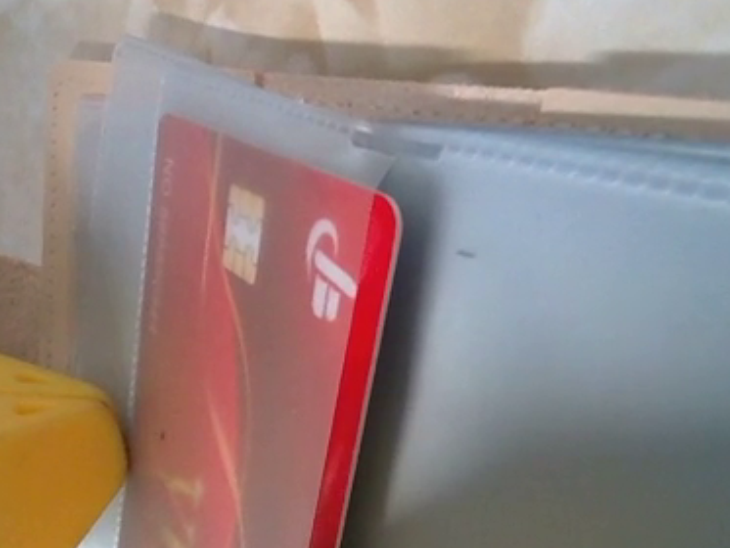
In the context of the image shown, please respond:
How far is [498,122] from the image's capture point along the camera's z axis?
8.4 centimetres

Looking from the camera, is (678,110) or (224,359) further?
(224,359)

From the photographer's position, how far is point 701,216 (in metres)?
0.07

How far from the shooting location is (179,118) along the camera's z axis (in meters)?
0.11

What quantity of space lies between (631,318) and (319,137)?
0.04 m

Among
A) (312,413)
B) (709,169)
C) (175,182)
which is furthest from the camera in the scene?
(175,182)

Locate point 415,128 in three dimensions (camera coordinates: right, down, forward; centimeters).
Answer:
(0.5, -1.6, 8.7)

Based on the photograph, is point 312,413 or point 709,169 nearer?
point 709,169

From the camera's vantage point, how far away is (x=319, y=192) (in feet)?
0.28

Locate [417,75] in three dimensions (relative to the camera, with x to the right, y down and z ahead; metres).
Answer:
(0.006, -0.023, 0.092)

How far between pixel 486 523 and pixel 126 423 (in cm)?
7.0

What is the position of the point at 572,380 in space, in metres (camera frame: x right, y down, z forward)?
(0.019, 0.010, 0.073)

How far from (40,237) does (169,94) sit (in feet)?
0.21

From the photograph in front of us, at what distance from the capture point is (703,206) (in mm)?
67

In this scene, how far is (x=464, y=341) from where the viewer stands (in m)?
0.08

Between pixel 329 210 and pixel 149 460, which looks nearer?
pixel 329 210

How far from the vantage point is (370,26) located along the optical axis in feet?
0.32

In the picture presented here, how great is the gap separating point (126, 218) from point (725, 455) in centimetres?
9.3

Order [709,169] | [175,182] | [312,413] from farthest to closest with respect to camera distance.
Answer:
[175,182]
[312,413]
[709,169]

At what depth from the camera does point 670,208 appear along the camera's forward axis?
69 mm

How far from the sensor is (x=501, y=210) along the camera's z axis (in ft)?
0.26
